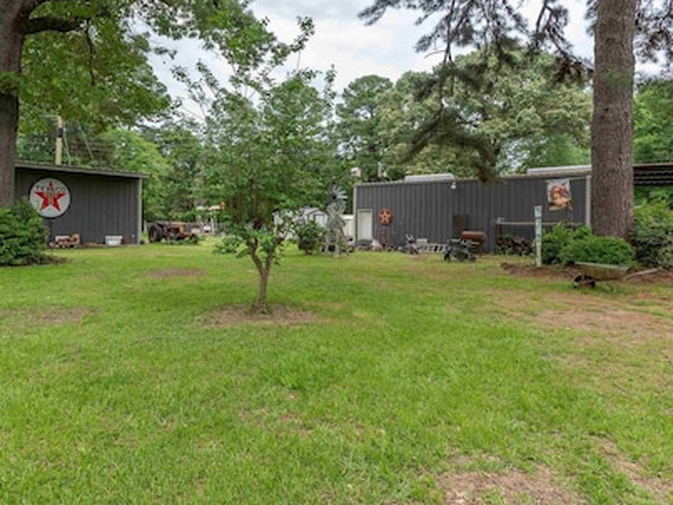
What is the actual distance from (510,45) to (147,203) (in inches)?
927

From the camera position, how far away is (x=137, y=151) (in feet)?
95.8

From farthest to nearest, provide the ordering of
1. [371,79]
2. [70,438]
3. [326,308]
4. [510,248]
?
[371,79] > [510,248] > [326,308] > [70,438]

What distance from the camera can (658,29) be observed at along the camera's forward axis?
1060 centimetres

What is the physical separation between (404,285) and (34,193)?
1279 centimetres

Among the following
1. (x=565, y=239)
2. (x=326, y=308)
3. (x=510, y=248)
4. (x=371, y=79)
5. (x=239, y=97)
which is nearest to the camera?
(x=239, y=97)

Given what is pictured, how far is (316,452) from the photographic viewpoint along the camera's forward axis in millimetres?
2334

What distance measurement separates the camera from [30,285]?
685cm

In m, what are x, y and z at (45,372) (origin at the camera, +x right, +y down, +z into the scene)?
(-2.13, 0.87, 3.24)

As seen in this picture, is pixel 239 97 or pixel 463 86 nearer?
pixel 239 97

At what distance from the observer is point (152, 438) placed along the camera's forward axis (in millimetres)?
2379

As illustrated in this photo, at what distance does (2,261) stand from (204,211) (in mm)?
6534

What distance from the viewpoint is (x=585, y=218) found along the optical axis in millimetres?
13061

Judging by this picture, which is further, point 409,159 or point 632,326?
point 409,159

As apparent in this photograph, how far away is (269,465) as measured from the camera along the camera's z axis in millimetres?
2190

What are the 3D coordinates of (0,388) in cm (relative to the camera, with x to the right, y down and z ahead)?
(-221, 89, 289)

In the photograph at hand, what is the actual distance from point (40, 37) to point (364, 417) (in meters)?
12.9

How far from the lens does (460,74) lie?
11.4 metres

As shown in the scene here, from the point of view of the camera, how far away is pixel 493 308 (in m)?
6.14

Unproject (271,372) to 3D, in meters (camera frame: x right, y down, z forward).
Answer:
(-0.49, 0.88, 3.40)

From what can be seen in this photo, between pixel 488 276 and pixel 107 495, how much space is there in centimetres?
857

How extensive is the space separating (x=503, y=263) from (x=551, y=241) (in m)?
1.47

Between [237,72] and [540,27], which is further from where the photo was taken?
[540,27]
